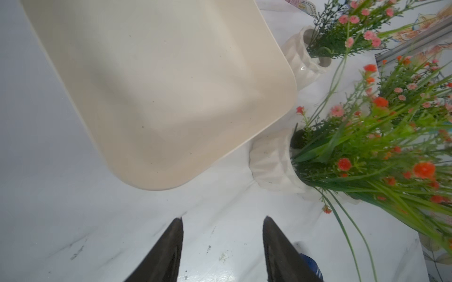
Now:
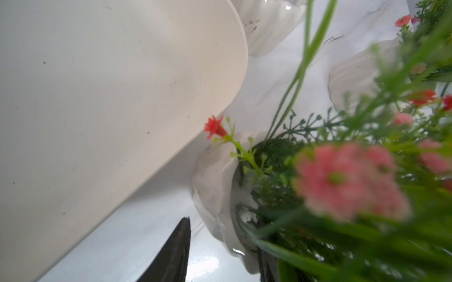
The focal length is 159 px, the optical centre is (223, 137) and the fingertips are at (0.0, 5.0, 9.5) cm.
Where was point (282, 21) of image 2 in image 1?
[307, 79]
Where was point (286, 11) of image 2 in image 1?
[311, 74]
